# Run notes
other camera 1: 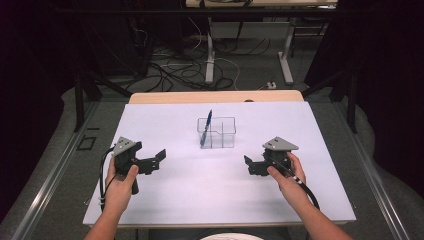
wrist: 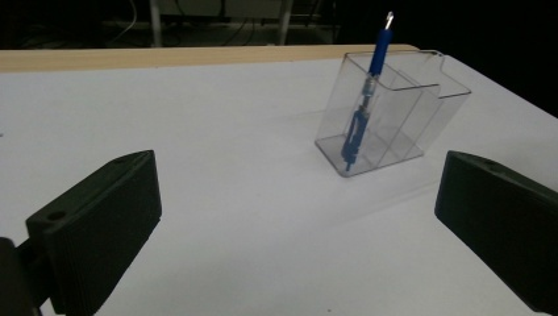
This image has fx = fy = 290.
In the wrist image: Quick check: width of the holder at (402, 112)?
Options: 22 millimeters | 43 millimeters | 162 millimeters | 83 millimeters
162 millimeters
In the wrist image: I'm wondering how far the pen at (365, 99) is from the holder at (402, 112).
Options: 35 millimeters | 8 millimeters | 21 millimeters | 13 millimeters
35 millimeters
